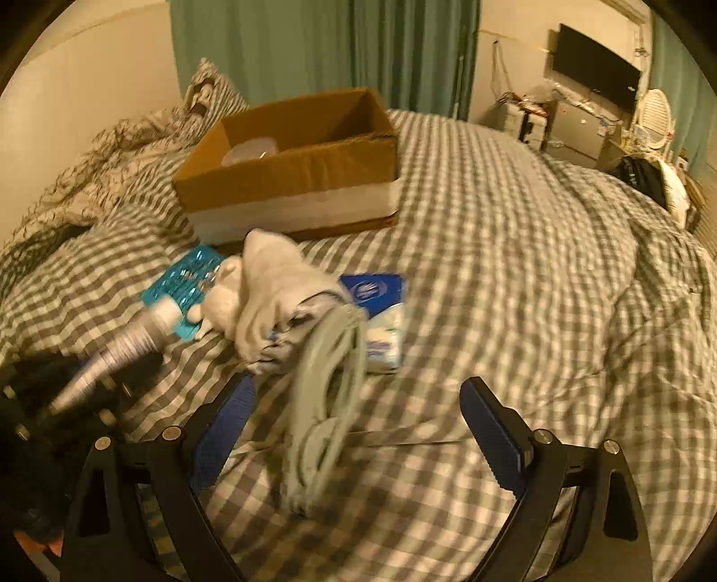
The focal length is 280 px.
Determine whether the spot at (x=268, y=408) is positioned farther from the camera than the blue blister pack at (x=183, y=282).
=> no
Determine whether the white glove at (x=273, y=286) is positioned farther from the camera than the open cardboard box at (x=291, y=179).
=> no
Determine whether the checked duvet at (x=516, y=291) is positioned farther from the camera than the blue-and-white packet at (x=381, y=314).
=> yes
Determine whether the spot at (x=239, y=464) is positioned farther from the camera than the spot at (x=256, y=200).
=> no
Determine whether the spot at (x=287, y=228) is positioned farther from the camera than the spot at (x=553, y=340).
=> yes
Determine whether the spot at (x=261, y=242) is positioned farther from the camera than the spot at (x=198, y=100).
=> no
